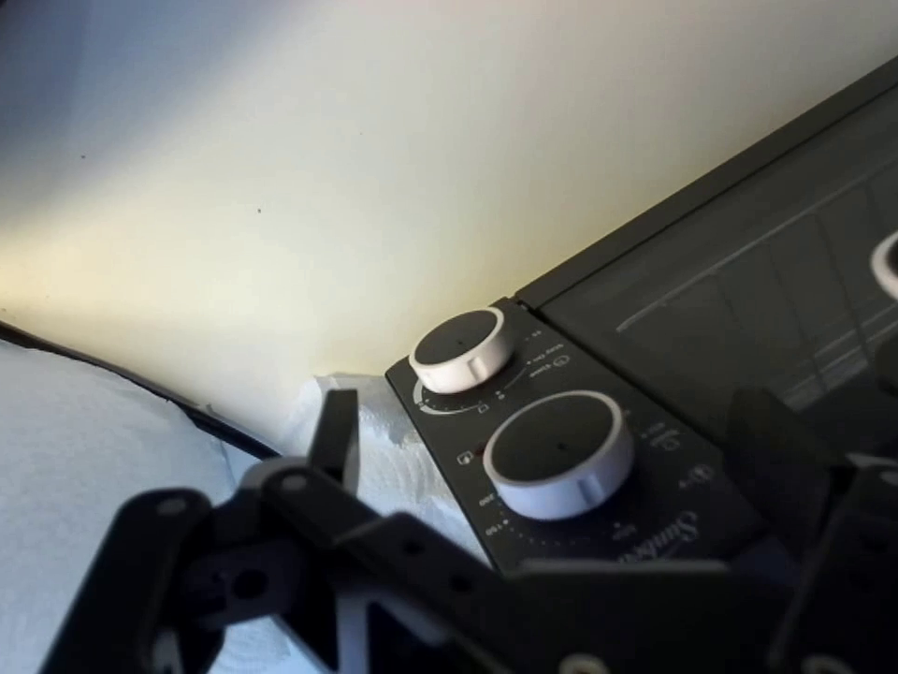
open gripper how much for the top knob at (462, 352)? Tell me briefly.

I'd put it at 3.8 centimeters.

Looking at this photo, what's the depth of the top knob at (462, 352)? Tell me briefly.

Around 25.7 centimeters.

